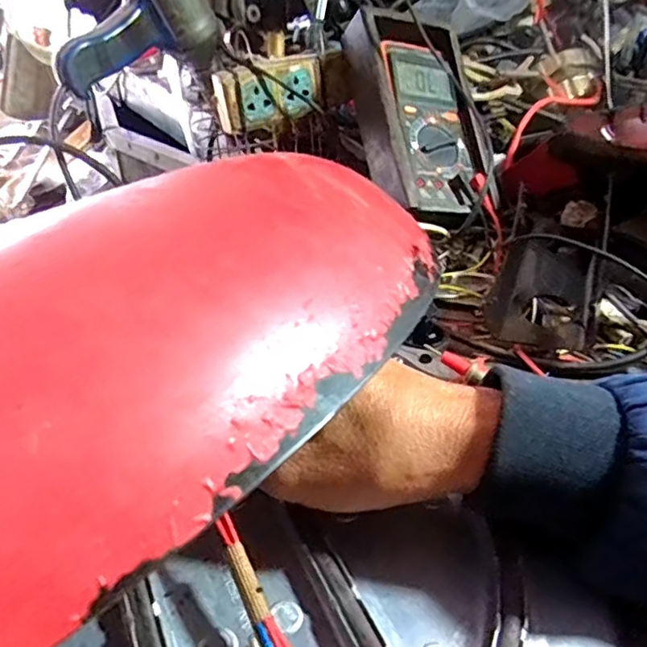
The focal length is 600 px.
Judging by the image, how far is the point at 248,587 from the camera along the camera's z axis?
21.6 cm

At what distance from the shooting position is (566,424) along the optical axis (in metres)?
0.218

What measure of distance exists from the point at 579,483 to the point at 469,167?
401 mm

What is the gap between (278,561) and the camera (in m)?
0.249

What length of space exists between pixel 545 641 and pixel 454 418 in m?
0.088

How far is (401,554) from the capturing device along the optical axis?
0.250 meters

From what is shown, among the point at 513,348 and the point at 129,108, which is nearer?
the point at 513,348

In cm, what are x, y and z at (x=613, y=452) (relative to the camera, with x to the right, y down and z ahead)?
(10.2, 4.6, 21.2)

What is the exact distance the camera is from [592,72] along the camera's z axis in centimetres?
72.4

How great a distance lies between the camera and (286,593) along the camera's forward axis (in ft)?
0.770

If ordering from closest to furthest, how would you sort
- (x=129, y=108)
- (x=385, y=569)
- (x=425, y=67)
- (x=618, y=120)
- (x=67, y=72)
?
1. (x=385, y=569)
2. (x=67, y=72)
3. (x=425, y=67)
4. (x=618, y=120)
5. (x=129, y=108)

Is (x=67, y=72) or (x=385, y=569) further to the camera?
(x=67, y=72)

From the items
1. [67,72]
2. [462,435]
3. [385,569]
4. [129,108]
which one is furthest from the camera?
[129,108]

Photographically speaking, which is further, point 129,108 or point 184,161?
point 129,108

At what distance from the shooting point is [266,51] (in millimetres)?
601

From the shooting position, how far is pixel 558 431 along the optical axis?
21.7cm

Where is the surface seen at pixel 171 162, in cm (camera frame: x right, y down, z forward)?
(-25.0, -26.3, 98.4)

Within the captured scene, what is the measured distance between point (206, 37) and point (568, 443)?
19.75 inches

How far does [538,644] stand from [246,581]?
0.362 ft

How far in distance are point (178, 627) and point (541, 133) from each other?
61.9 centimetres

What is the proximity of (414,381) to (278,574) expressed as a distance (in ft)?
0.312

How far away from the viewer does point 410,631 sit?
0.224 m

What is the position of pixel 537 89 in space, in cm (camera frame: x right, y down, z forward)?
(26.1, -28.5, 73.2)
